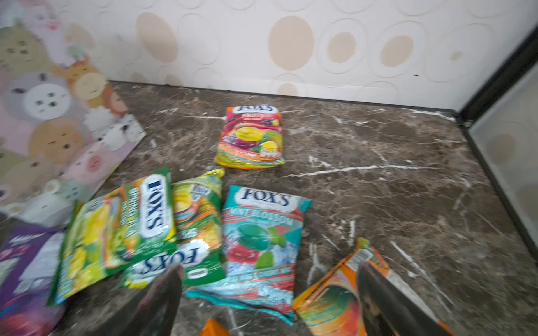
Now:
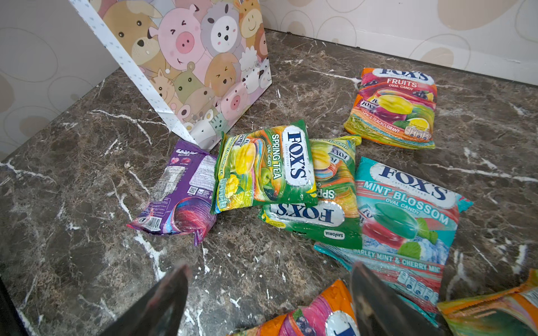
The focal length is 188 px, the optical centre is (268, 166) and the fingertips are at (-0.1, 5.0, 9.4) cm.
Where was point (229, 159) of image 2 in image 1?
[78, 230]
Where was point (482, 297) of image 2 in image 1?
[321, 279]
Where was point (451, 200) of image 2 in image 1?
[294, 203]
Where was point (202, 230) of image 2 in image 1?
[36, 334]
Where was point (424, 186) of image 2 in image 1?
[274, 197]
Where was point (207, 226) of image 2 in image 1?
[45, 326]
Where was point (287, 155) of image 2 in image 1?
[145, 207]
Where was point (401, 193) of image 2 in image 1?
[257, 209]
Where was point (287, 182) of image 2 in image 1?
[142, 236]
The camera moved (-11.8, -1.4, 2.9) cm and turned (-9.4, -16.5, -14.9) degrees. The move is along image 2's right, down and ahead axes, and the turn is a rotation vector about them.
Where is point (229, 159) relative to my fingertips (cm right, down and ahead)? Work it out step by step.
Same point in image 1: (78, 230)
Lens distortion: small
Corrected for the turn = (78, 230) rotated by (9.4, 16.5, 14.9) degrees = (163, 155)
Shift in x = 163 - 229 = -66 px
Pixels from centre = 163 - 268 = -105 px
Depth = (focal length * move right - pixels from centre * move ahead) / shift = (188 * (-11.8) - (-105) * 2.9) / (-66) = (-2218.4 - (-304.5)) / (-66) = -1913.9 / (-66) = 29.0 cm
Right of the camera = (x - centre x) * depth / focal length = (229 - 268) * 29.0 / 188 = -6.0 cm
Down from the camera = (y - centre y) * depth / focal length = (159 - 166) * 29.0 / 188 = -1.1 cm
Offset = (right, down, depth) - fingertips = (-6.0, -1.1, 29.0) - (-0.1, 5.0, 9.4) = (-5.9, -6.1, 19.6) cm
Between the fingers? no
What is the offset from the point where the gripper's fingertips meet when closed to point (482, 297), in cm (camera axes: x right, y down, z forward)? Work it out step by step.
Same point in image 1: (321, 279)
Lens distortion: small
Corrected for the turn = (321, 279) rotated by (9.4, 16.5, 14.9) degrees = (348, 266)
Shift in x = 348 - 482 = -134 px
Pixels from centre = 348 - 268 = 80 px
Depth = (focal length * move right - pixels from centre * move ahead) / shift = (188 * (-11.8) - 80 * 2.9) / (-134) = (-2218.4 - 232) / (-134) = -2450.4 / (-134) = 18.3 cm
Right of the camera: about 20.9 cm
Down from the camera: about 12.0 cm
Offset = (right, down, depth) - fingertips = (20.9, 12.0, 18.3) - (-0.1, 5.0, 9.4) = (21.0, 7.0, 8.9) cm
Between the fingers? no
